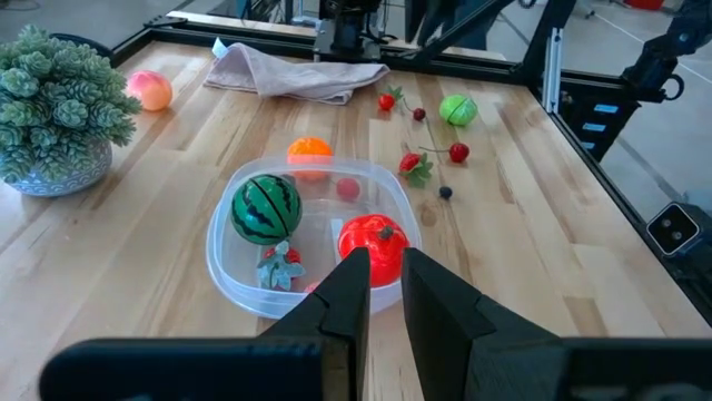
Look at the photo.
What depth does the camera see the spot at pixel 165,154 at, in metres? 0.420 metres
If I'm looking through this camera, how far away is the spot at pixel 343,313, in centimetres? 6.7 centimetres
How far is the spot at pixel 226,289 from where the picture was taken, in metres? 0.292 metres
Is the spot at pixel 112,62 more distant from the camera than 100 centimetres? no
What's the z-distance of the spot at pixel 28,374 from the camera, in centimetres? 24.1 centimetres
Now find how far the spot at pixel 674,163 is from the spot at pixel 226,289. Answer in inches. 112.6 inches
